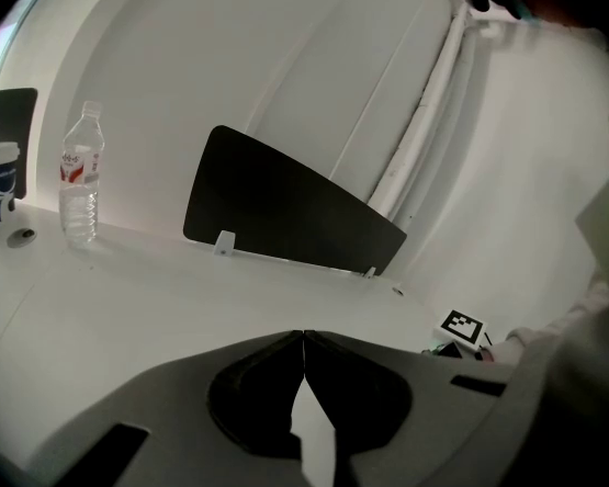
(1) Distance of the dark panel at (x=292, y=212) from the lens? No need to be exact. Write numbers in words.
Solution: forty-one centimetres
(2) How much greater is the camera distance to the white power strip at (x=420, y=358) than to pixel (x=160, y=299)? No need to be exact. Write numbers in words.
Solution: can't see any white power strip
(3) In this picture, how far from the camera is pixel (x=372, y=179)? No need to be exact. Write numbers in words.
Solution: sixty-five centimetres
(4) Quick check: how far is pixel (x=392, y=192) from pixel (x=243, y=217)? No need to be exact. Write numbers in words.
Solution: fifty-eight centimetres
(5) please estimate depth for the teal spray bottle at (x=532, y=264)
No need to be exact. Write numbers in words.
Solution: not in this picture
